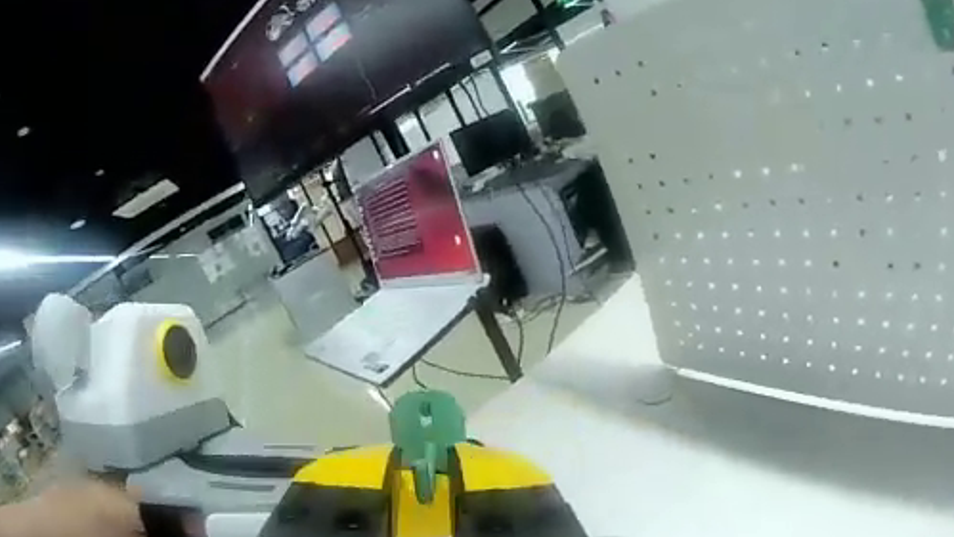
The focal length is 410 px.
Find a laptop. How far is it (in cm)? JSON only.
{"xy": [413, 224], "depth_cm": 75.7}
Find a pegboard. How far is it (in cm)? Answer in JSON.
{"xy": [748, 115], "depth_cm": 20.3}
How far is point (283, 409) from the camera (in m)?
2.817
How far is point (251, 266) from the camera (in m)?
5.254
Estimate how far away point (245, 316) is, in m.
5.259
